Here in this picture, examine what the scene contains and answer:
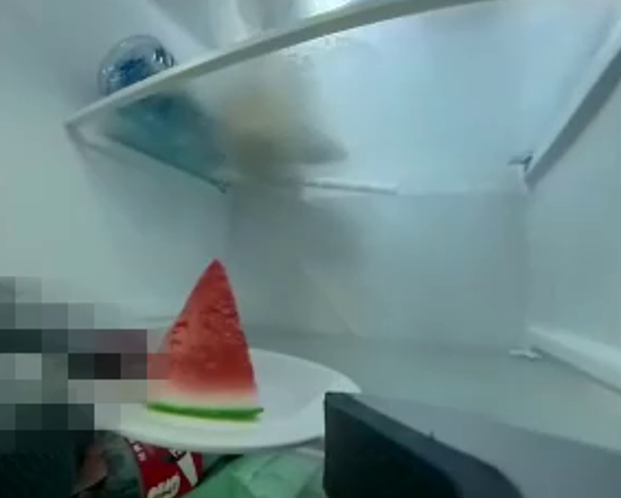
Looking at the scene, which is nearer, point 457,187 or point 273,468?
point 273,468

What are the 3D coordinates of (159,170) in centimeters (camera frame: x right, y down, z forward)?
(-17.0, -9.3, 34.7)

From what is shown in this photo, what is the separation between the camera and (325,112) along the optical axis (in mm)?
268

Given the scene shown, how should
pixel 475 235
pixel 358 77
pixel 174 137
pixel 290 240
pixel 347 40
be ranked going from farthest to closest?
pixel 290 240, pixel 475 235, pixel 174 137, pixel 358 77, pixel 347 40

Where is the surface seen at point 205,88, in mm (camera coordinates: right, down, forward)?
(-72, -120, 222)

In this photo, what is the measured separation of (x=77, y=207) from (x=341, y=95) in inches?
9.64

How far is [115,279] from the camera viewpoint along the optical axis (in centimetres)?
29.0

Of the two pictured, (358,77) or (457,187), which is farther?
(457,187)

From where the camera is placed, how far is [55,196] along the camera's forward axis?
22.5 centimetres

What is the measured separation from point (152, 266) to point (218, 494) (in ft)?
0.81

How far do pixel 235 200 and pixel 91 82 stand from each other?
0.27 m

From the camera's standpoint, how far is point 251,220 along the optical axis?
478 mm

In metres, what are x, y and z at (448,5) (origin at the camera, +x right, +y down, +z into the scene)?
(0.073, -0.111, 0.141)

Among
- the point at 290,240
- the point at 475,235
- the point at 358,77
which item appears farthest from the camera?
the point at 290,240

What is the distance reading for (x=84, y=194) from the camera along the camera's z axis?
0.25 m

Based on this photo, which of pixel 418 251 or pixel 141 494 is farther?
pixel 418 251

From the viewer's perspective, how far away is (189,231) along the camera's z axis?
0.40 metres

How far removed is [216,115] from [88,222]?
157mm

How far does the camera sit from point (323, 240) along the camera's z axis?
444mm

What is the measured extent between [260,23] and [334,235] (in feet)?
0.86

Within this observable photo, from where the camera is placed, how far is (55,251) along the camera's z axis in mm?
227

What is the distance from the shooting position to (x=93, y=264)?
0.869ft

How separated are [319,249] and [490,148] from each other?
0.23 m
